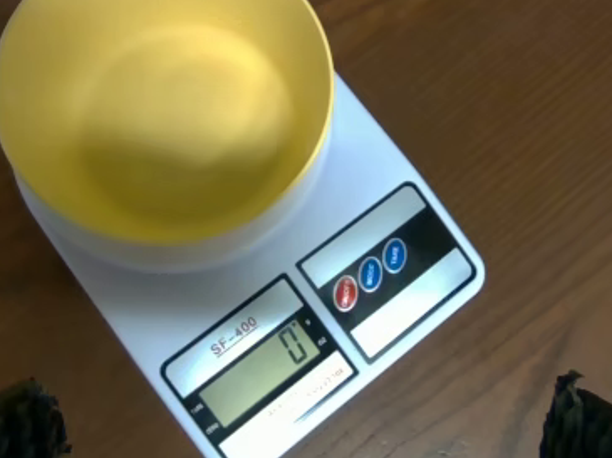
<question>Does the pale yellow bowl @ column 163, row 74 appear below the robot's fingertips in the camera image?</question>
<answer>no</answer>
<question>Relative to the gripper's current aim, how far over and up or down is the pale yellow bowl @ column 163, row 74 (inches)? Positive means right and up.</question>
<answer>(-2.4, +1.1)</answer>
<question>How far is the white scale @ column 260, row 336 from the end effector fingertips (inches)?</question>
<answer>5.6</answer>
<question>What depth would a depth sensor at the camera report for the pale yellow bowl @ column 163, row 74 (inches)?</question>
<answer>9.3</answer>
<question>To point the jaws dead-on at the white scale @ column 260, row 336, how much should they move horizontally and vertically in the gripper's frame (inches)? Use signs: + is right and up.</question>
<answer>(-0.8, -2.9)</answer>
